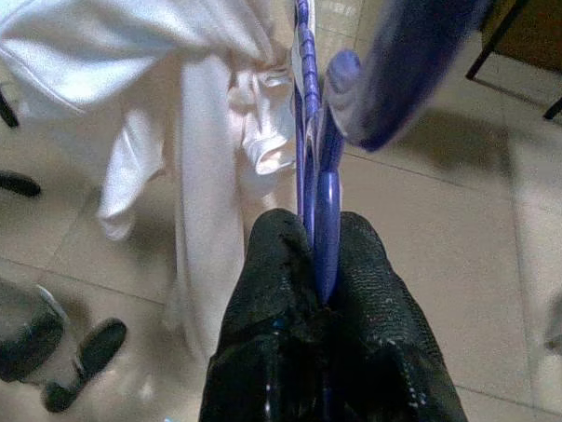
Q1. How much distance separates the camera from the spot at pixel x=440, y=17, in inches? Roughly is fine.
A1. 2 in

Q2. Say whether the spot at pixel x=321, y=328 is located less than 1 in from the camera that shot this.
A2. No

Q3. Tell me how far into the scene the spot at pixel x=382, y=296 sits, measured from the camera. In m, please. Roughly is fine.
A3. 0.06 m

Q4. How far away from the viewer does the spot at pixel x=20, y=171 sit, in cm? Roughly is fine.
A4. 90 cm

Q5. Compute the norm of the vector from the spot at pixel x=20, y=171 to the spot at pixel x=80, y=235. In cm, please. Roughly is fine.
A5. 24 cm

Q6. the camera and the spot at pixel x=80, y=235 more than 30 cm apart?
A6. Yes

